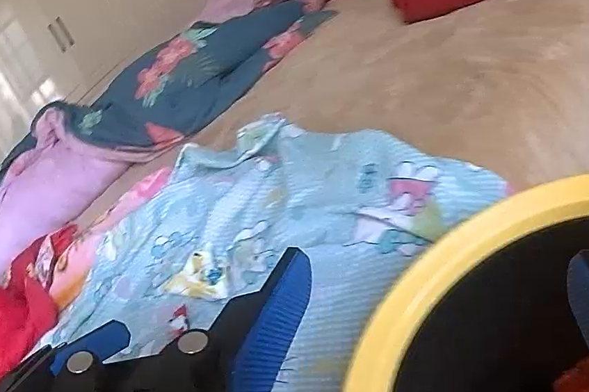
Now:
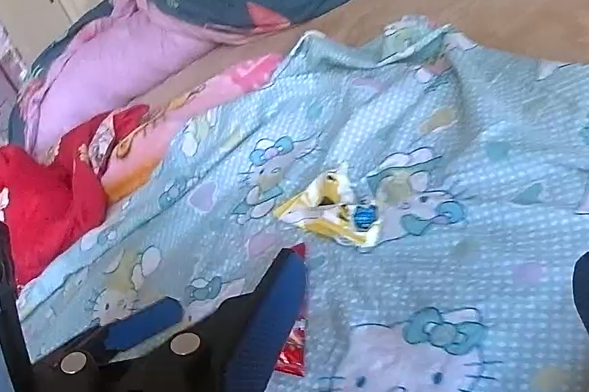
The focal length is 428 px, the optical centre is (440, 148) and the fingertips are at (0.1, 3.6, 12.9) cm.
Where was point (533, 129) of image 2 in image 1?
[328, 190]
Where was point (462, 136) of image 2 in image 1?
[282, 206]
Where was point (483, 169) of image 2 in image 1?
[293, 228]
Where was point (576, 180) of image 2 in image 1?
[349, 221]
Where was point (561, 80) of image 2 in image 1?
[346, 148]
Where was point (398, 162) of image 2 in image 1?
[245, 236]
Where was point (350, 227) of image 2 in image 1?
[208, 286]
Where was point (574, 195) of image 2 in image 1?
[347, 233]
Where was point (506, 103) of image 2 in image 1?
[313, 174]
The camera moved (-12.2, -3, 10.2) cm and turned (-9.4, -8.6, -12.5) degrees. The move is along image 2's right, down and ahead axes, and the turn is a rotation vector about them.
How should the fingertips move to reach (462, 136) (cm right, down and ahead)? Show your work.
Match in image 1: (282, 206)
Lens distortion: too large to triangulate
Depth ≈ 34.9 cm
Right of the camera = (x - centre x) · depth / focal length = (462 - 440) · 34.9 / 428 = 1.8 cm
Down from the camera = (y - centre y) · depth / focal length = (136 - 148) · 34.9 / 428 = -1.0 cm
Offset = (right, down, depth) - fingertips = (1.8, -1.0, 34.9) - (0.1, 3.6, 12.9) = (1.7, -4.6, 22.0) cm
Between the fingers? no
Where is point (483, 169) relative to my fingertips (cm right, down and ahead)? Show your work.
Match in image 1: (293, 228)
Lens distortion: too large to triangulate
Depth ≈ 31.2 cm
Right of the camera = (x - centre x) · depth / focal length = (483 - 440) · 31.2 / 428 = 3.1 cm
Down from the camera = (y - centre y) · depth / focal length = (169 - 148) · 31.2 / 428 = 1.5 cm
Offset = (right, down, depth) - fingertips = (3.1, 1.5, 31.2) - (0.1, 3.6, 12.9) = (3.0, -2.1, 18.3) cm
Between the fingers? no
